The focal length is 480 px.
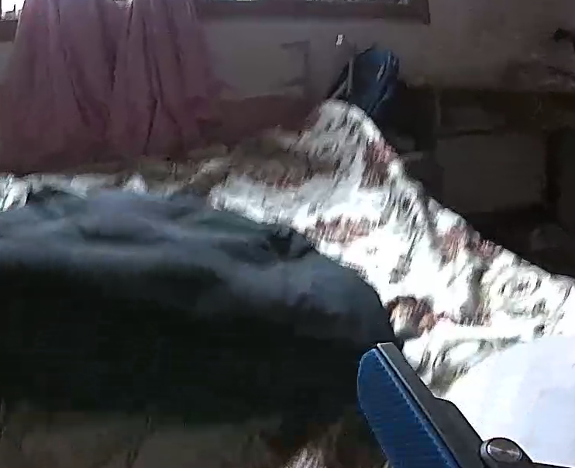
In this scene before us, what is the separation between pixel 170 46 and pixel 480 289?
1149 mm

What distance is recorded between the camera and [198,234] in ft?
1.362

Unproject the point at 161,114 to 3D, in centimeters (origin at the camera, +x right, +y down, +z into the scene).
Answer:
(-38.3, -37.3, 141.1)

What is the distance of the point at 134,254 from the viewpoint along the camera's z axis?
1.168 feet

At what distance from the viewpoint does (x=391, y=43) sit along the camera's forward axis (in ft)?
5.522

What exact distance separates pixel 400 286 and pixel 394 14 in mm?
1349

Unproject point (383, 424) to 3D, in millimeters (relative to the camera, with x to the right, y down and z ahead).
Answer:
(25, 44, 105)

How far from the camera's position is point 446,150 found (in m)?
1.476

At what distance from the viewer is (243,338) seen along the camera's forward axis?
1.103 feet

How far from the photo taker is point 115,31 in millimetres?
1326

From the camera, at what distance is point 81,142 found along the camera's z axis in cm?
135.6

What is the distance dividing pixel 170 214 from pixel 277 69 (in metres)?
1.234

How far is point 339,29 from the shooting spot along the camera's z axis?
5.259 ft

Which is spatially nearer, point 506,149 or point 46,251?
point 46,251

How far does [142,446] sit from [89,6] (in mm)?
1388

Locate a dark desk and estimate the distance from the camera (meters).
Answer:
(523, 126), 1.507 meters

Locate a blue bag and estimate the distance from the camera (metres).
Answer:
(376,79), 1.391 metres

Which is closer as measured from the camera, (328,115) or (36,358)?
(36,358)

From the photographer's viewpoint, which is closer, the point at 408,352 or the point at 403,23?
the point at 408,352
